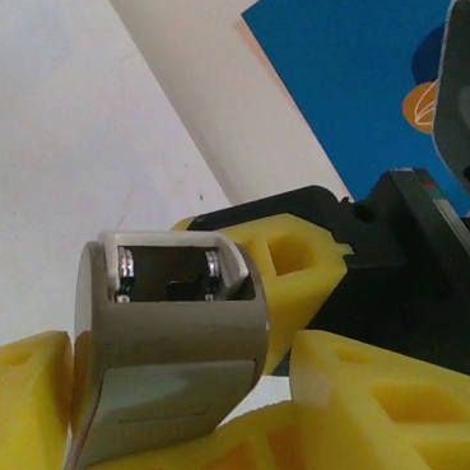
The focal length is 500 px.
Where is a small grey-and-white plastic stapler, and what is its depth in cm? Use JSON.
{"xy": [168, 356], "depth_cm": 7.3}
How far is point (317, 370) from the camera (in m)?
0.076
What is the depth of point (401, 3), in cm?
58.7
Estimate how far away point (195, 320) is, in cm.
7.6
